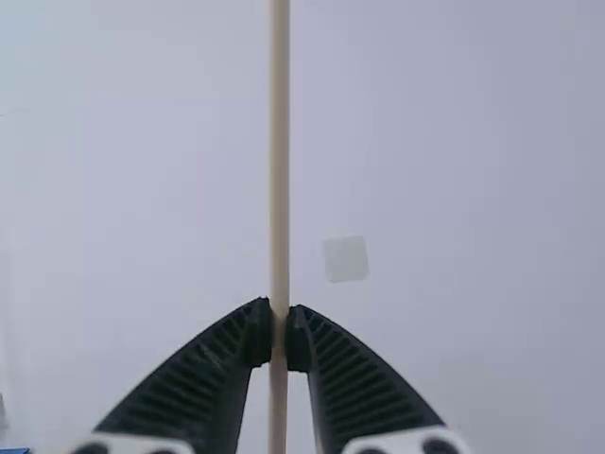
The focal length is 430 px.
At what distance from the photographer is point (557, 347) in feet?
1.72

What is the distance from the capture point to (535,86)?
551mm

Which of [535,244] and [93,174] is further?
[93,174]

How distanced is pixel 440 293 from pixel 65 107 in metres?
0.62

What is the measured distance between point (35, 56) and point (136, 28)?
0.580ft

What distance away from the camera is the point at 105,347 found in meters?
0.62

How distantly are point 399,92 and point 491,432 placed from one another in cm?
45.1

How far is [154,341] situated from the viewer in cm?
60.9

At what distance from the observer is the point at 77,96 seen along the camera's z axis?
2.150 ft

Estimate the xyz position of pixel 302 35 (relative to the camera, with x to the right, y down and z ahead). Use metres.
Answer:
(-0.014, -0.273, 0.608)

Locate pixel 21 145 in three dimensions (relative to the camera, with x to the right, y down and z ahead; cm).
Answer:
(-45.5, -12.9, 66.7)

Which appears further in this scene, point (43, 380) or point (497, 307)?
point (43, 380)

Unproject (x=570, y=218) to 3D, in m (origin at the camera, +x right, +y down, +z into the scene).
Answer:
(0.322, -0.011, 0.535)

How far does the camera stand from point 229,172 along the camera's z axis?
2.007 feet

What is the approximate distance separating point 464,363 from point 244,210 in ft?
1.16

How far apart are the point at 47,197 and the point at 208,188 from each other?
0.26 metres

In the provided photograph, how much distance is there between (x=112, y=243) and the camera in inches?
24.94

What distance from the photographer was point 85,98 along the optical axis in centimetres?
65.3

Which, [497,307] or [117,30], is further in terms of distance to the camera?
[117,30]

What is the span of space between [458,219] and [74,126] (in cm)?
58.1

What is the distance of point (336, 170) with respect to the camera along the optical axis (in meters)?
0.59
